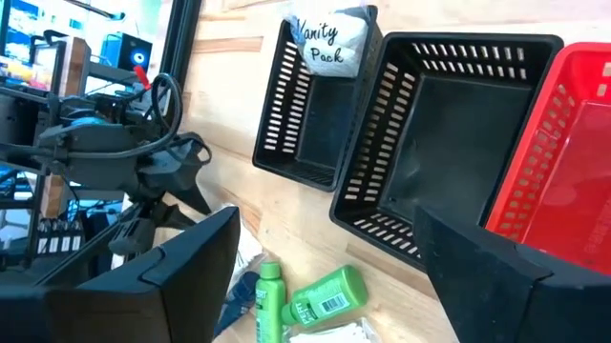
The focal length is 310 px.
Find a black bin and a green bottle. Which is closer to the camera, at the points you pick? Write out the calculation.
Black bin: pixel (459, 80), depth ≈ 24.6 cm
Green bottle: pixel (336, 294), depth ≈ 28.0 cm
Depths: 24.6 < 28.0
Closer to the camera: black bin
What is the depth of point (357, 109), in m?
0.256
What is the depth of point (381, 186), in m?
0.279
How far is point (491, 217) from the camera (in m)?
0.178
